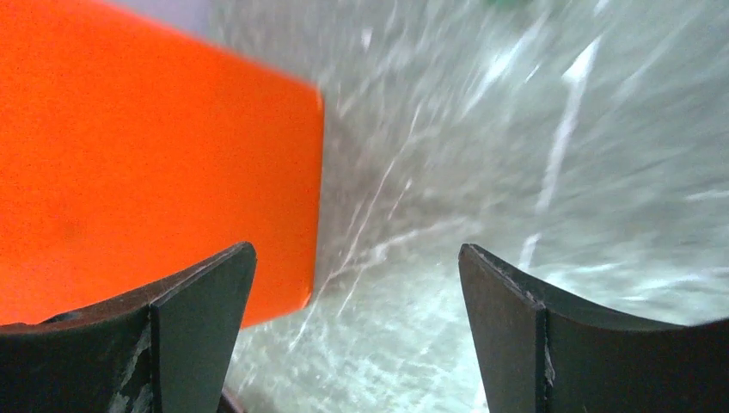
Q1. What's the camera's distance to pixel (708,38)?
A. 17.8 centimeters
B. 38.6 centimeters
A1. A.

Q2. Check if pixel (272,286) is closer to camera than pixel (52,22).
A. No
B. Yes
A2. A.

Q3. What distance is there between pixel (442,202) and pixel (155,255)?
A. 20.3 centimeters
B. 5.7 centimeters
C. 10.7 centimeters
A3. A.

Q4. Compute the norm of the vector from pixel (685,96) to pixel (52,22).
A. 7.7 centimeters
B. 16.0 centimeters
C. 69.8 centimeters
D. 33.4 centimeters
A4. D.

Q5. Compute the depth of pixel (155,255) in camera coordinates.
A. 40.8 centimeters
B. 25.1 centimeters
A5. B.

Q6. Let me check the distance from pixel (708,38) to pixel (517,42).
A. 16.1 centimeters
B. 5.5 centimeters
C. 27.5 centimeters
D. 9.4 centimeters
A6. D.

